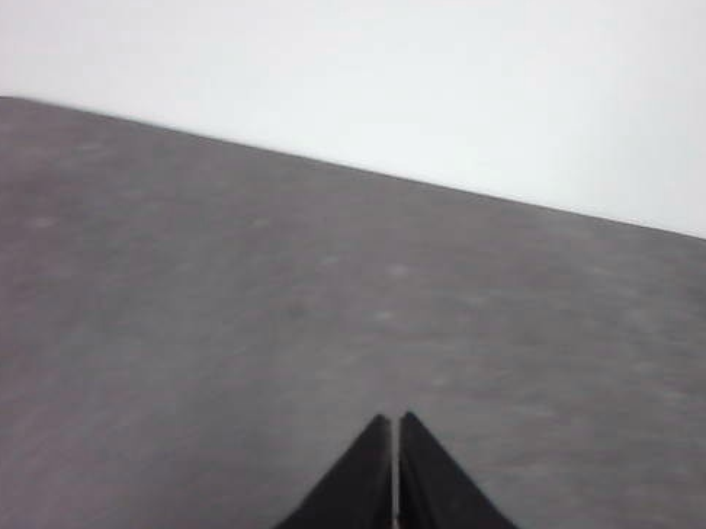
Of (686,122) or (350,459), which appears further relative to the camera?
(686,122)

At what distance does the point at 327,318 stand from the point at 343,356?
0.044 meters

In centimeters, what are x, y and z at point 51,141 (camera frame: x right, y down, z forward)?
(-28.6, -11.7, 65.3)

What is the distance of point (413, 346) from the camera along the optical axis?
0.531 meters

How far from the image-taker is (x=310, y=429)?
0.437 m

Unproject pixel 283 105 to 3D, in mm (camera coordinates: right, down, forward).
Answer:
(-74, -171, 721)

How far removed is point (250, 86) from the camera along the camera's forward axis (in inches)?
27.86

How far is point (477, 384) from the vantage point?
20.14 inches

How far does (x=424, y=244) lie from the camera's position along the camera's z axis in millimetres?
667

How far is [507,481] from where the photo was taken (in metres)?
0.439

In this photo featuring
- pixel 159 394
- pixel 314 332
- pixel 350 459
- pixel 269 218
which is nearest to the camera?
pixel 350 459

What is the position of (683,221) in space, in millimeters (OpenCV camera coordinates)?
(426, -55, 829)

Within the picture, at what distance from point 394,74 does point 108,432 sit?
0.466 metres

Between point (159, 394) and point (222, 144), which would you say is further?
point (222, 144)

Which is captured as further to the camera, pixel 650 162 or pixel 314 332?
pixel 650 162

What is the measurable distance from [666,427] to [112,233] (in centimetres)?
48.1

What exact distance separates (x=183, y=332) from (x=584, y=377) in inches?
12.96

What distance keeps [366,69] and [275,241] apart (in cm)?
22.4

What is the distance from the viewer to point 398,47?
0.686 meters

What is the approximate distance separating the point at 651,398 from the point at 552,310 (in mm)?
121

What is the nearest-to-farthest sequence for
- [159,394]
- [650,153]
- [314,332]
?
[159,394], [314,332], [650,153]

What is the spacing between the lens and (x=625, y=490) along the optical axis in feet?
1.498

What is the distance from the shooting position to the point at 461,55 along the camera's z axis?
0.693m
